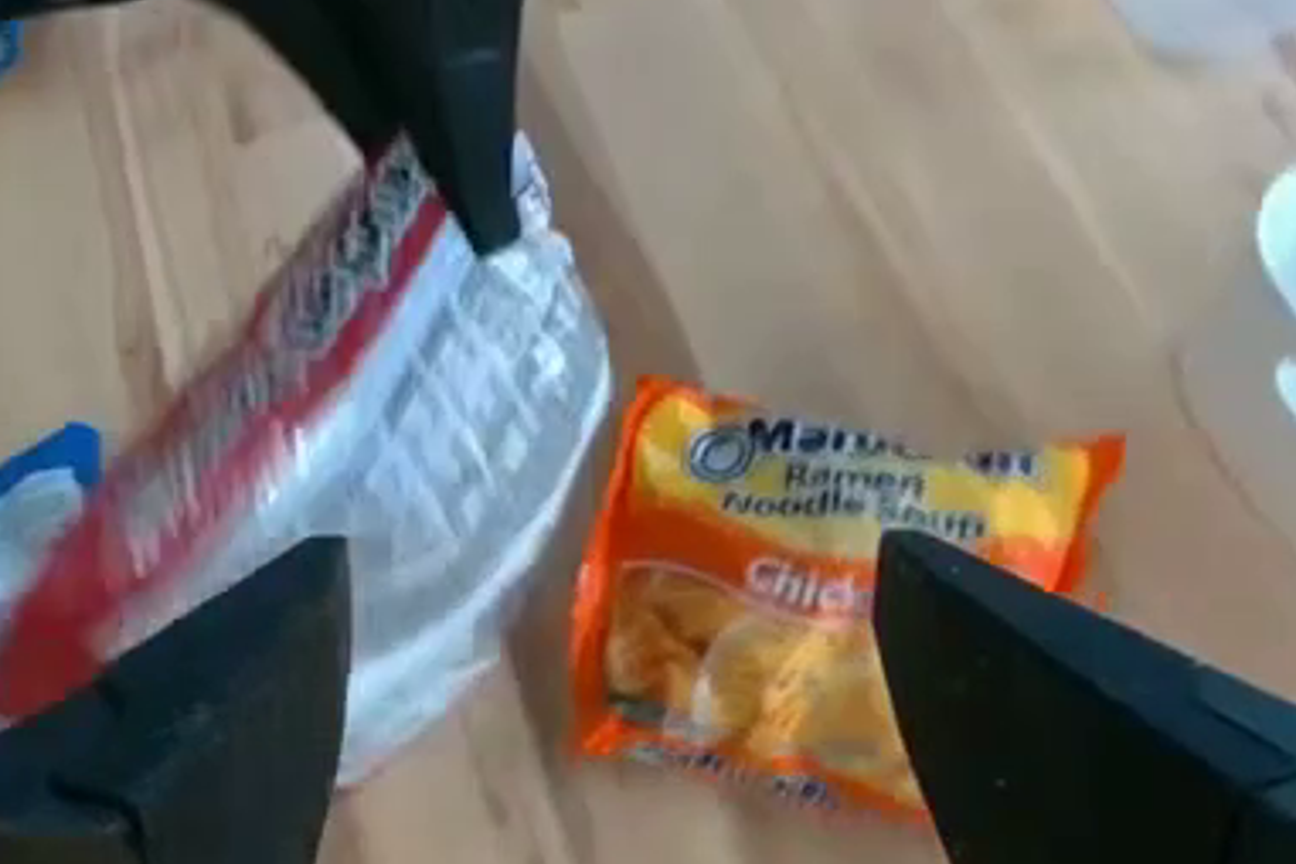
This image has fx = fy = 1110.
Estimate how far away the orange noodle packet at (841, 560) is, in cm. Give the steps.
True size: about 9.8 cm
Opposite edges: (795, 786), (868, 430)
Size in the image = sqrt((868 - 795)^2 + (786 - 430)^2) = 363 px
Depth = focal length * true size / size in the image = 1110 * 9.8 / 363 = 30.0 cm
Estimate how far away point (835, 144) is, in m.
0.385
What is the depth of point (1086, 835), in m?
0.073
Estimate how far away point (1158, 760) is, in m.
0.066
